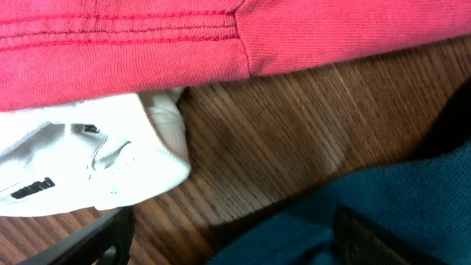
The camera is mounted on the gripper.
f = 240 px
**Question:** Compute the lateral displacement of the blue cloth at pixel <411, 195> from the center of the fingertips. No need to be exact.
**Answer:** Right by 7 centimeters.

